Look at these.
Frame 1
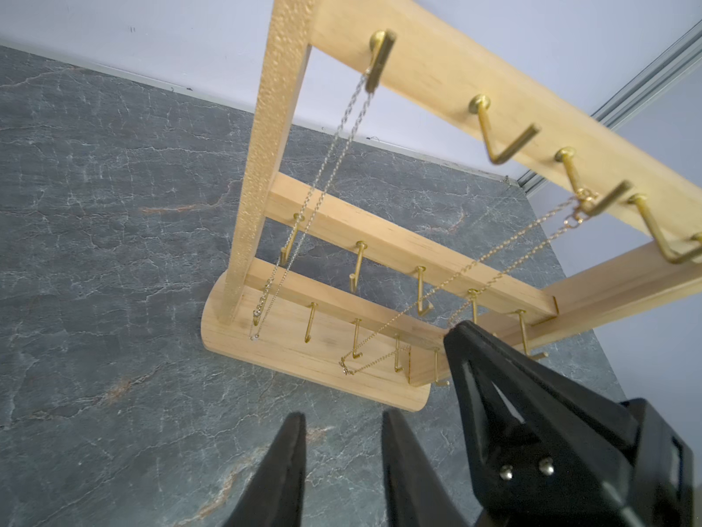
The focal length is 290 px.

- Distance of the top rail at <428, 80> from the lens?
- 9.8 cm
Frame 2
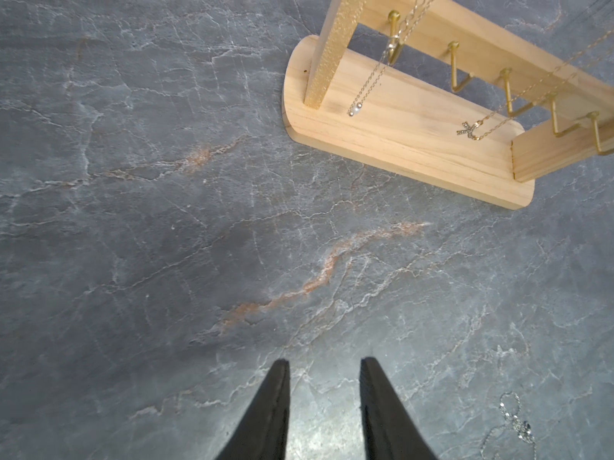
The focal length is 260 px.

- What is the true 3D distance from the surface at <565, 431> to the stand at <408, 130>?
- 27.5 cm
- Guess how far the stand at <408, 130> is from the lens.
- 21.7 cm
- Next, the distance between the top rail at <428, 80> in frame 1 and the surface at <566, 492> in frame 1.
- 14.6 cm
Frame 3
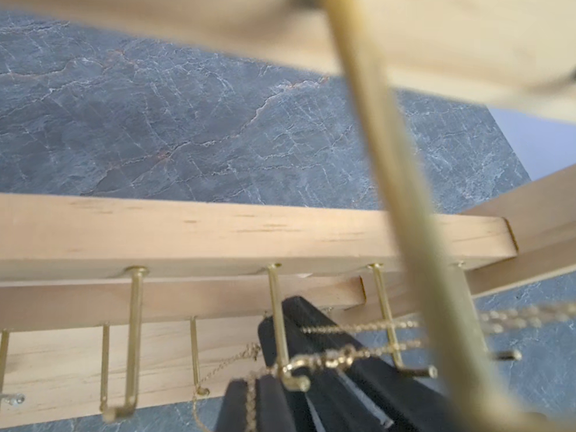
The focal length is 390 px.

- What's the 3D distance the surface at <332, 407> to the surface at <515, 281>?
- 9.3 cm
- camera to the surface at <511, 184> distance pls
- 52.8 cm
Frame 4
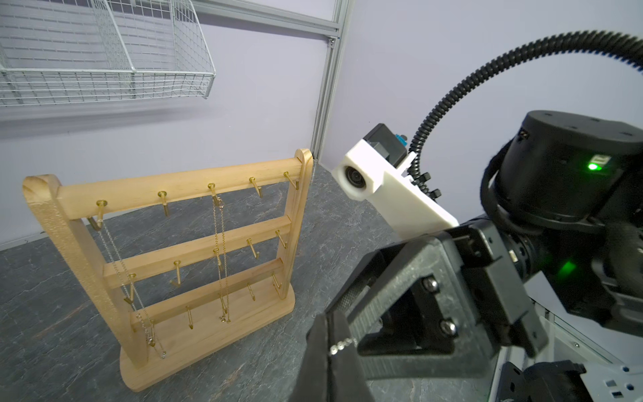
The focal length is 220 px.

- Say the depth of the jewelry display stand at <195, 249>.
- 25.9 cm
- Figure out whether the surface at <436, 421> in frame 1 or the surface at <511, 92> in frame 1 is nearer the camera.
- the surface at <511, 92> in frame 1
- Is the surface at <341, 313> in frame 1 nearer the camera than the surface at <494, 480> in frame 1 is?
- no
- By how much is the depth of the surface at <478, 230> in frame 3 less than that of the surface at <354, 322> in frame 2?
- 2.6 cm
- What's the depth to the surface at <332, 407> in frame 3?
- 12.0 cm
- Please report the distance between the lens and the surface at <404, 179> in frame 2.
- 22.1 cm
